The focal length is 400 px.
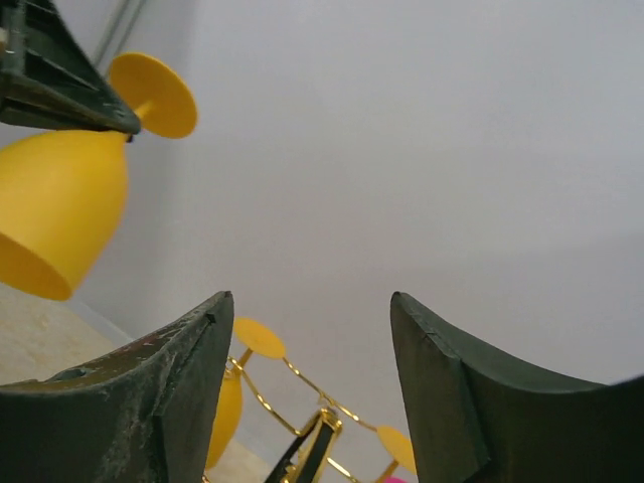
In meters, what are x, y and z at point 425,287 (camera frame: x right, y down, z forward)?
(0.168, 0.069, 0.640)

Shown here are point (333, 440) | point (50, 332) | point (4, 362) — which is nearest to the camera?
point (333, 440)

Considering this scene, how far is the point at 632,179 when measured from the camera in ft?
1.877

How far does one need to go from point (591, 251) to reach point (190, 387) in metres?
0.656

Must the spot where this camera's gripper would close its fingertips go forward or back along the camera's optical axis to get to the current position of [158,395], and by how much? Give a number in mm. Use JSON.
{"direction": "back", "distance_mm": 69}

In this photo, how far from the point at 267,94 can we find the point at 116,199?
49.1 cm

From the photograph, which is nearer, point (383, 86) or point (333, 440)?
point (333, 440)

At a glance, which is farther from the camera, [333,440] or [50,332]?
[50,332]

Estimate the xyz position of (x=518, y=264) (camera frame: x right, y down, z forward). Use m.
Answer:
(0.306, 0.030, 0.609)

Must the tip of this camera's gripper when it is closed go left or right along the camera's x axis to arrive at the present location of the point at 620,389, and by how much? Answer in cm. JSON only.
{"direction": "right", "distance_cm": 3.5}

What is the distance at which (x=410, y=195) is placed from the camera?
2.096 ft

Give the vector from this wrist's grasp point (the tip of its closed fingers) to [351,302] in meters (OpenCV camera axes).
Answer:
(0.054, 0.077, 0.517)

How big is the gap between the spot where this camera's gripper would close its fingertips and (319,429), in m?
0.211

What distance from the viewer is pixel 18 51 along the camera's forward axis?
0.219 metres

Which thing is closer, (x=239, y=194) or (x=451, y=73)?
(x=451, y=73)

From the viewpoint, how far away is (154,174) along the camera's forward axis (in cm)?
73.7

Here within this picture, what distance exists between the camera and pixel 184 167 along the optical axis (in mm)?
723

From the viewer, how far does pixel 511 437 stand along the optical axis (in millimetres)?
58

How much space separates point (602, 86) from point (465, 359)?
0.666 meters

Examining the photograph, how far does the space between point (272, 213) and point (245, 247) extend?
7.8 centimetres

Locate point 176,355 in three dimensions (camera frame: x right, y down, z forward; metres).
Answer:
(-0.033, 0.025, 0.090)

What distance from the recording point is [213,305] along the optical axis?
125 millimetres

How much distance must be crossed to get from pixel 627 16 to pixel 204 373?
73.8 centimetres

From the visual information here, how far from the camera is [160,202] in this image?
0.736 meters

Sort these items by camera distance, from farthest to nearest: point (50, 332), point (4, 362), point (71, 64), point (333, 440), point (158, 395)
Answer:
point (50, 332) > point (4, 362) > point (333, 440) > point (71, 64) > point (158, 395)

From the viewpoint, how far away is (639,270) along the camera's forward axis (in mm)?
575

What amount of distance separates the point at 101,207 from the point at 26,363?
496 mm
